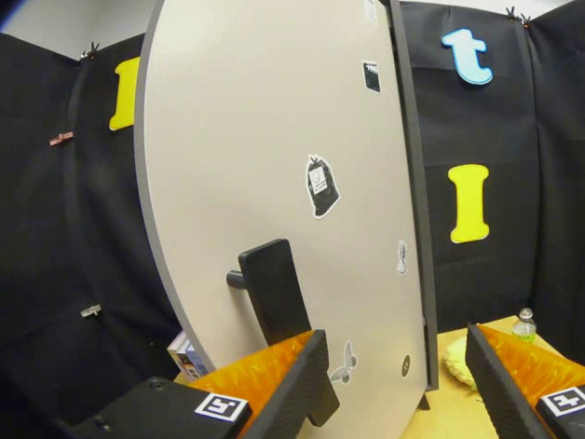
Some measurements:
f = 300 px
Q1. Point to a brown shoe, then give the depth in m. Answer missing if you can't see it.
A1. missing

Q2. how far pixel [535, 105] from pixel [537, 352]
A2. It comes to 1.141 meters.

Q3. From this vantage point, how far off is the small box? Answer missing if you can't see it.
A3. 0.595 meters or so.

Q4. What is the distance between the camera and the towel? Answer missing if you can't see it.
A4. missing

